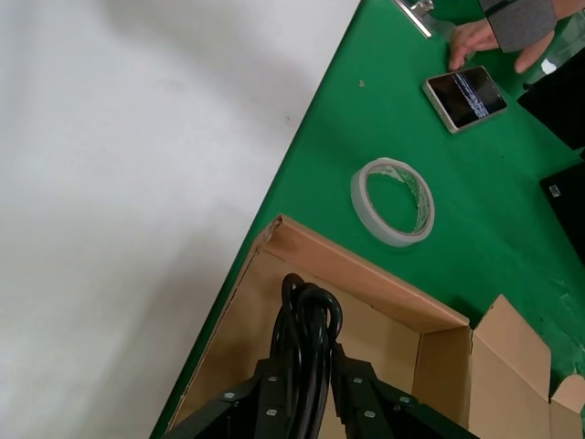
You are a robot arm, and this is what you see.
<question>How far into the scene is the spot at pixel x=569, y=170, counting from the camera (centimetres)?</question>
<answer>46.7 cm</answer>
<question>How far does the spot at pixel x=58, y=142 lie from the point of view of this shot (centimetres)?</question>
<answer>23.9 cm</answer>
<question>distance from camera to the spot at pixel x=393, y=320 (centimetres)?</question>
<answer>31.1 cm</answer>
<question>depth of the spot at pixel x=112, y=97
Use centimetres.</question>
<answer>26.8 cm</answer>
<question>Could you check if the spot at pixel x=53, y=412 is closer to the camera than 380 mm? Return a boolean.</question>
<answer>true</answer>
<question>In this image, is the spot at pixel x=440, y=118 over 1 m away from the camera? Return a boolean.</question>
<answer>false</answer>
